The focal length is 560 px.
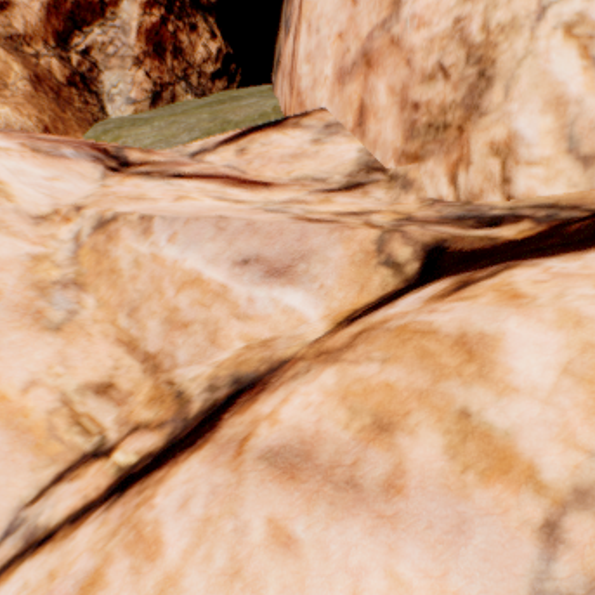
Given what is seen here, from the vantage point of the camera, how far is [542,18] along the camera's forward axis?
214 inches

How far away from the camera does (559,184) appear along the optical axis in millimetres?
5088

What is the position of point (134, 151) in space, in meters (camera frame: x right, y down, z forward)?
(-2.51, -2.29, 9.56)

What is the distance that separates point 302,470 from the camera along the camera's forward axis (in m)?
3.02

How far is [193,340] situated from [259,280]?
850 mm

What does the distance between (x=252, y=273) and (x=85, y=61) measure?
40.3 ft

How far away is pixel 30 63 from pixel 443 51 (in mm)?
10912

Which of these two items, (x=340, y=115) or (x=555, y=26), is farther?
(x=340, y=115)

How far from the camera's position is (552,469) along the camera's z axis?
7.91 feet

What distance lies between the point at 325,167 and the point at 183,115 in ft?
25.5

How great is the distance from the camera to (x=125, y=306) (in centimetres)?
611

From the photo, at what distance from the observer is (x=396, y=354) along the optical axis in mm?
3296

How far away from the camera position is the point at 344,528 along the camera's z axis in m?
2.69

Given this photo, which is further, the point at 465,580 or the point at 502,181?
the point at 502,181

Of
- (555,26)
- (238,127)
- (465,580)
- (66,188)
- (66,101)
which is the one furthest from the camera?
(66,101)

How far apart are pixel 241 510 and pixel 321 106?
803 cm

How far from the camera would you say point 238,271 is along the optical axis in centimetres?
562

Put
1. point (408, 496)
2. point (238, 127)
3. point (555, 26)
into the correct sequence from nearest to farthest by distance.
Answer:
point (408, 496)
point (555, 26)
point (238, 127)

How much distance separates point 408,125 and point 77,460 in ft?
17.0

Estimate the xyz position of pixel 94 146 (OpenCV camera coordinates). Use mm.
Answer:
(-3030, -2284, 9335)

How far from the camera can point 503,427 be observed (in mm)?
2654

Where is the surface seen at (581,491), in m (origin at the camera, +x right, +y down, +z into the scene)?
(1.28, 0.88, 2.29)

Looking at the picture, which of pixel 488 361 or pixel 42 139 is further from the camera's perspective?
pixel 42 139
